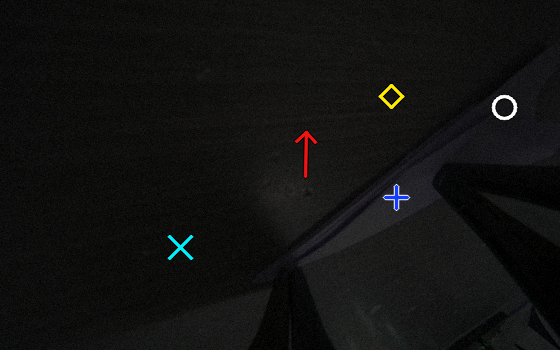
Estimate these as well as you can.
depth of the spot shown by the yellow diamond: 3.0 inches.
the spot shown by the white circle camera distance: 4.1 inches.
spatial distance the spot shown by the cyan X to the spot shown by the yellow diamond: 3.8 inches.
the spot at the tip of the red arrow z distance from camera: 2.8 inches.
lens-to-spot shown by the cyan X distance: 2.8 inches.
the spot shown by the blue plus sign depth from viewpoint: 4.1 inches.
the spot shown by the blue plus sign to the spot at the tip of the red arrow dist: 2.6 inches.
